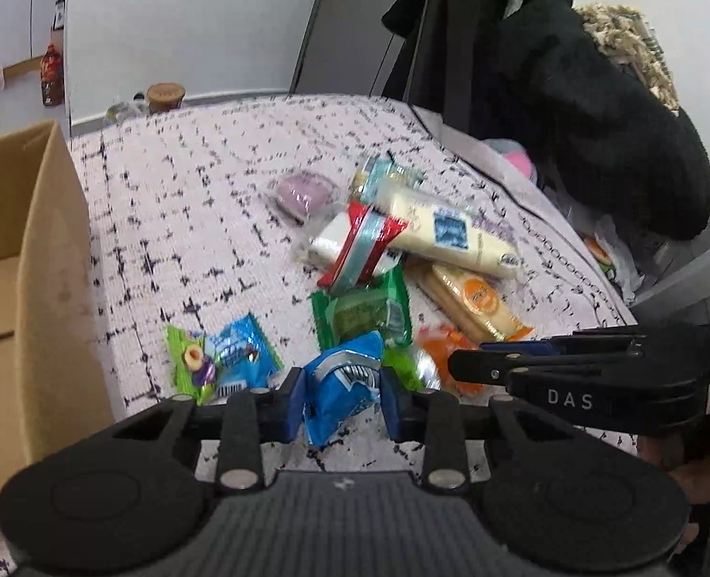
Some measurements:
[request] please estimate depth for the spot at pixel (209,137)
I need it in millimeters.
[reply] 301
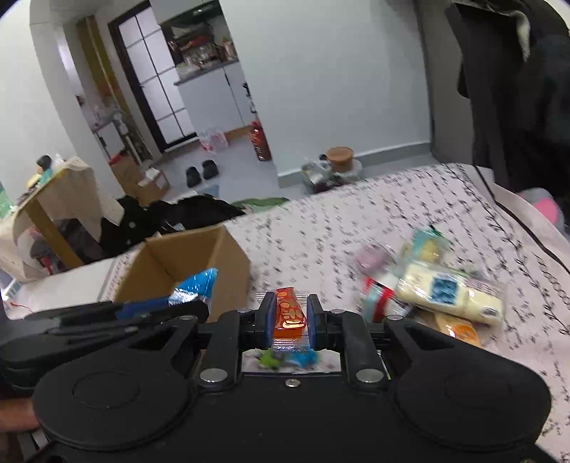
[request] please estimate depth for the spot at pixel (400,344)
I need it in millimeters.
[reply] 70
